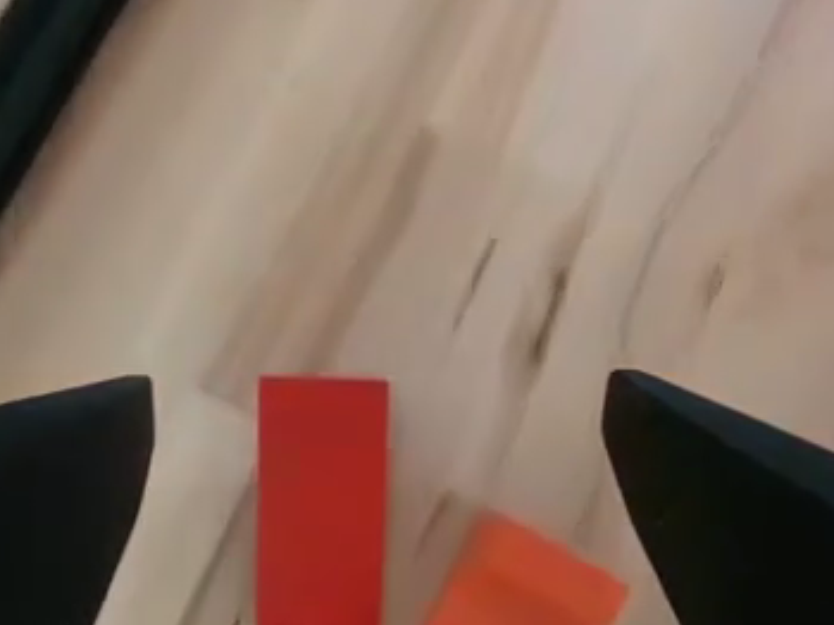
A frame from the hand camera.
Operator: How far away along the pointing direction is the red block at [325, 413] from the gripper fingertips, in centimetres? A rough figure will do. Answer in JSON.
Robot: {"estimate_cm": 5}
